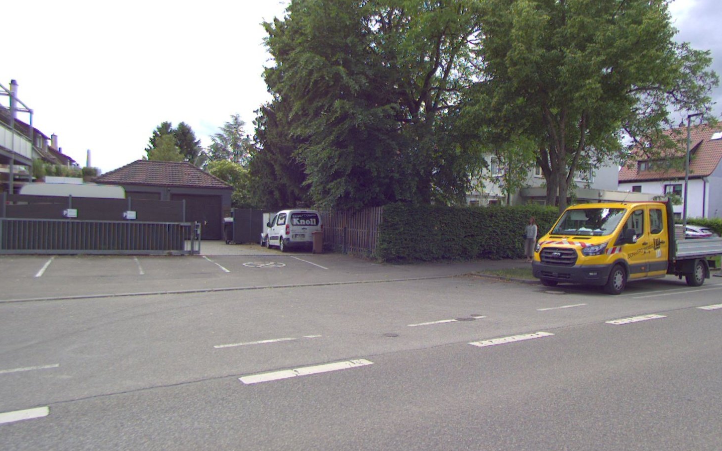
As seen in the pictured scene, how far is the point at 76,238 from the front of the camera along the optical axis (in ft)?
53.4

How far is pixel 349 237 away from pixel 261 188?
1102 cm

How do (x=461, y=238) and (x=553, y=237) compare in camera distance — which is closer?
(x=553, y=237)

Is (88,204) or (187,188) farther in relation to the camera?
(187,188)

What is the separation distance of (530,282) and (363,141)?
812 cm

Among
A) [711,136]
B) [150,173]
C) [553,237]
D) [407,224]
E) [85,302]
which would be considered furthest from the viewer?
[711,136]

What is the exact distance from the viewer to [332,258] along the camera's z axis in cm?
1744

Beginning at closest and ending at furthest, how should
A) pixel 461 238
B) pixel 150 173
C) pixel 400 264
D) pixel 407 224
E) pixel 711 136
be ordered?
pixel 400 264 → pixel 407 224 → pixel 461 238 → pixel 150 173 → pixel 711 136

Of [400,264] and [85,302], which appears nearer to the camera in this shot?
[85,302]

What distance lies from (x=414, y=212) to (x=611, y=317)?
9.52 metres

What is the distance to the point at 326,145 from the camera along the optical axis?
17135 millimetres

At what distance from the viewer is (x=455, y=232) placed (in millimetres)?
18546

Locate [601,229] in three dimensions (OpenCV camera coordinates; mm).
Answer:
(5629, 99, 11560)

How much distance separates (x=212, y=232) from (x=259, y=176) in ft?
16.7

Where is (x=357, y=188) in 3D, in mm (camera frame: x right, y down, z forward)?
(-157, -1327, 18263)

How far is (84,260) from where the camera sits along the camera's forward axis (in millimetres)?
13943

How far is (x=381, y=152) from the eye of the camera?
58.2 ft

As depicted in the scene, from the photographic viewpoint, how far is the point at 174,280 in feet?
38.4

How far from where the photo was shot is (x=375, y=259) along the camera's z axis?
17191 mm

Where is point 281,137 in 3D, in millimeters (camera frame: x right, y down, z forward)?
(-3979, -4223, 24546)

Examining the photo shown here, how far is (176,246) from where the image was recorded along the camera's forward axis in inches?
691

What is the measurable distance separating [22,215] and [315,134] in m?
10.8

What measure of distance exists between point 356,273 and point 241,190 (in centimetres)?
2509
